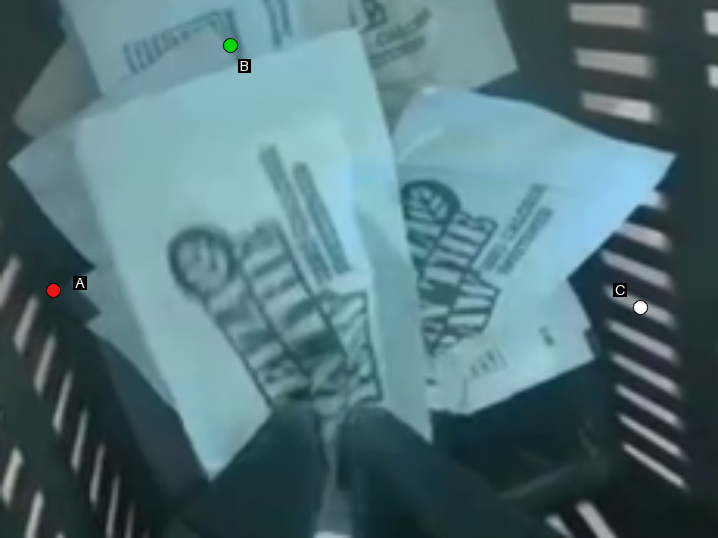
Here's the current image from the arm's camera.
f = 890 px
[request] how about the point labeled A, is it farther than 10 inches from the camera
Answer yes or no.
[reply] no
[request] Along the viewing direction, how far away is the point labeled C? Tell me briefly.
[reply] Close to 6.1 inches.
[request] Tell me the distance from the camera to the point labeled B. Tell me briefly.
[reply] 4.4 inches, roughly.
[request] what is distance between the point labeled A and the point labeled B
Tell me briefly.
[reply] Roughly 1.9 inches in a straight line.
